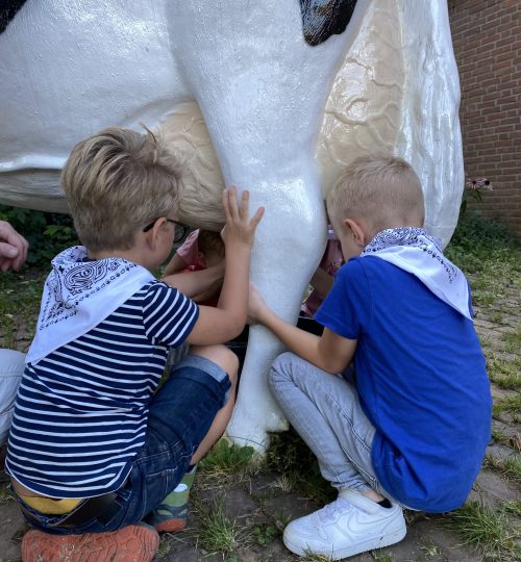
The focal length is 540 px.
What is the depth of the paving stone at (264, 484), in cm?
126.8
